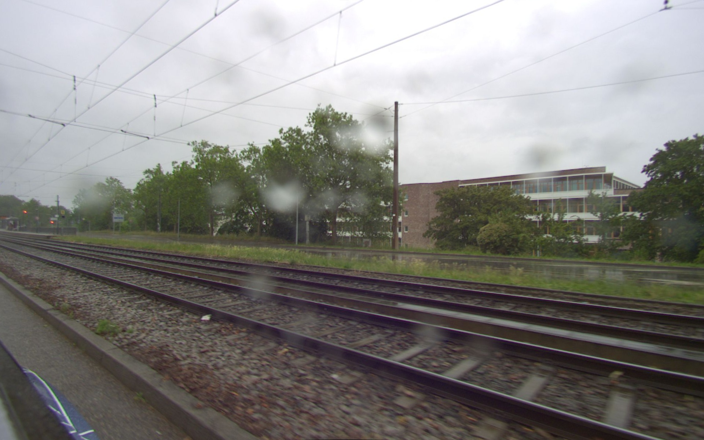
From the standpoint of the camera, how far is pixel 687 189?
86.3ft

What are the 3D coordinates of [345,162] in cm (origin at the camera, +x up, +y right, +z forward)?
(596, -9, 4016)

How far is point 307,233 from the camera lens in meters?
42.3

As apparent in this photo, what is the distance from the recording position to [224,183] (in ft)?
137

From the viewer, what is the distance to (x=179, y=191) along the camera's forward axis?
51.2 m

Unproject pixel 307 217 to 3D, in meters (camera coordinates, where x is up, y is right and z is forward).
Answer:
(0.10, -4.71, 43.84)

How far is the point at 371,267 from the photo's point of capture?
11.7 m

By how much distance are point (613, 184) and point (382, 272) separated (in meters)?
76.8

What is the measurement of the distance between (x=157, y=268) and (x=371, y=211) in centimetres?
2734

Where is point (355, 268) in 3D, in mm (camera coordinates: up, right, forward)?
(-1574, 285, 11777)

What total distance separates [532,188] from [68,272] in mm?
80961

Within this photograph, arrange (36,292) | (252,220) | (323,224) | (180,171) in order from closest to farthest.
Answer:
(36,292)
(323,224)
(252,220)
(180,171)

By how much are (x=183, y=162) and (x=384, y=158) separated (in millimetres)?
38728

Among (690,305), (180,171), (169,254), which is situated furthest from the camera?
(180,171)

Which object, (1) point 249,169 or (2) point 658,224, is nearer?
(2) point 658,224

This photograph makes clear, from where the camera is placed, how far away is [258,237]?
46.0 meters

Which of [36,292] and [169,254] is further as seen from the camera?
[169,254]

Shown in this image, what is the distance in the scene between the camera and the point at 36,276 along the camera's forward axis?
33.3 ft

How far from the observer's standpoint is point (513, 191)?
37.3m

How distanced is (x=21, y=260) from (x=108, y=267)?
18.6ft

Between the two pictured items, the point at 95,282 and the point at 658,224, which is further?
the point at 658,224

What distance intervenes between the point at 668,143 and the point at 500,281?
29807 mm

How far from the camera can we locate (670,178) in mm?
30770
